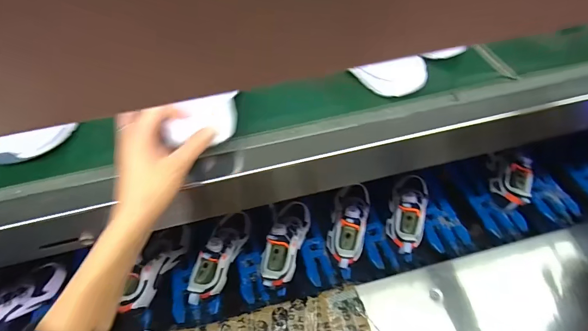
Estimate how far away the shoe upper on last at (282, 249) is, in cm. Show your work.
Endpoints: (298, 201), (269, 287)
Actual span ≈ 18.6 cm
Span in pixels = √((298 − 269)² + (287 − 201)²) = 91 px
Focal length ≈ 350 px
Depth = focal length × actual span ÷ span in pixels = 350 × 18.6 ÷ 91 = 71.5 cm
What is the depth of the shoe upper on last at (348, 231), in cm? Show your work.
Endpoints: (356, 184), (342, 268)
Actual span ≈ 18.2 cm
Span in pixels = √((356 − 342)² + (268 − 184)²) = 85 px
Depth = focal length × actual span ÷ span in pixels = 350 × 18.2 ÷ 85 = 74.9 cm
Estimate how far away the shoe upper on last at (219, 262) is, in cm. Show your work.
Endpoints: (241, 211), (194, 305)
Actual span ≈ 21.3 cm
Span in pixels = √((241 − 194)² + (305 − 211)²) = 105 px
Depth = focal length × actual span ÷ span in pixels = 350 × 21.3 ÷ 105 = 71.0 cm
